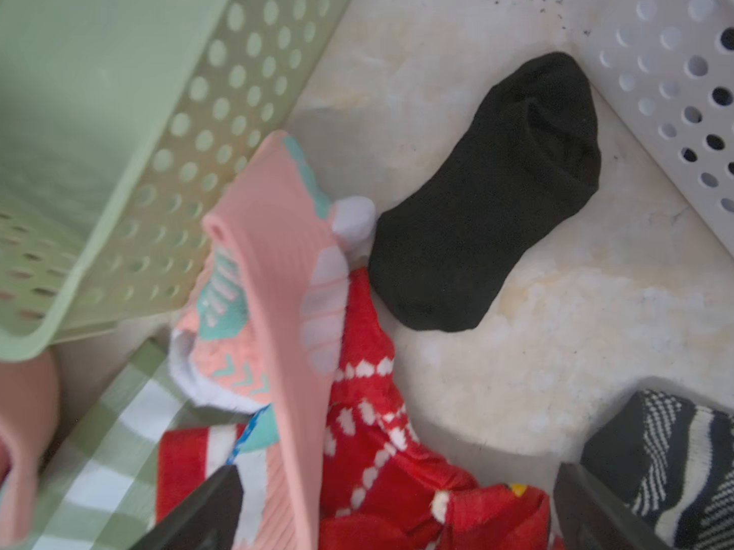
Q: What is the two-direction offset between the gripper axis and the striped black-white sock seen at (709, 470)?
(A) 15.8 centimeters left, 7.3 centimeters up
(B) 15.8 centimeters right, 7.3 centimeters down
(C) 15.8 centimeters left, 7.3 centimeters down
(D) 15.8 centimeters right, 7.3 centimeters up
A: B
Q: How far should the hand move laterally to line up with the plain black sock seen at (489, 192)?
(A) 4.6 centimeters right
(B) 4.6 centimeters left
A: A
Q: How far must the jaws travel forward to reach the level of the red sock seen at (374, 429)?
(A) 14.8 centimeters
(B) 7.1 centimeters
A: B
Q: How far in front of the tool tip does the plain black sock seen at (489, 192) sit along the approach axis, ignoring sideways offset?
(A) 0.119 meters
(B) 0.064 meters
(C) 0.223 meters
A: A
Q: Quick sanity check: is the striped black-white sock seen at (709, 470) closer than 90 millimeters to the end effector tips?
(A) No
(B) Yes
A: A
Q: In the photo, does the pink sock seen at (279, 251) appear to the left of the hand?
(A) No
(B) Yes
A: B
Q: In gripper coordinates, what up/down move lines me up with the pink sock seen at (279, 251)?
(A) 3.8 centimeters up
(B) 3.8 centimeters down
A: A
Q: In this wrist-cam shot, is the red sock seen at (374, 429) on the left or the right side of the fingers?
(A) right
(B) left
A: B
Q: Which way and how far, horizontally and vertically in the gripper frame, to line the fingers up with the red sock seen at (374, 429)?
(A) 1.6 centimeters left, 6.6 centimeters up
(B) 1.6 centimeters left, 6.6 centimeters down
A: B
